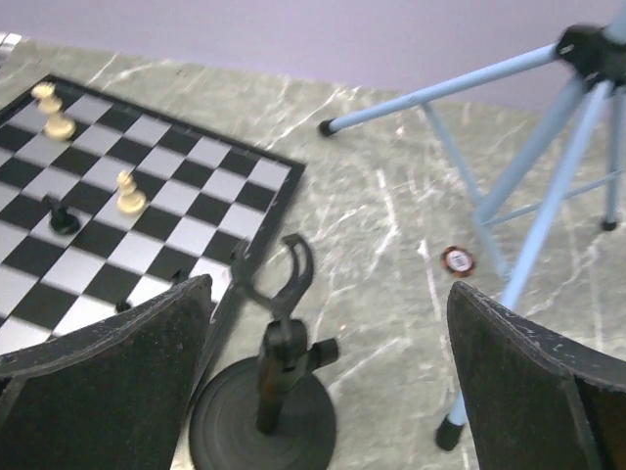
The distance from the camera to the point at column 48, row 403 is 7 cm.
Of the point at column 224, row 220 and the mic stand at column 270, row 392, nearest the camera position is the mic stand at column 270, row 392.
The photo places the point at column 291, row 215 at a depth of 47 cm.
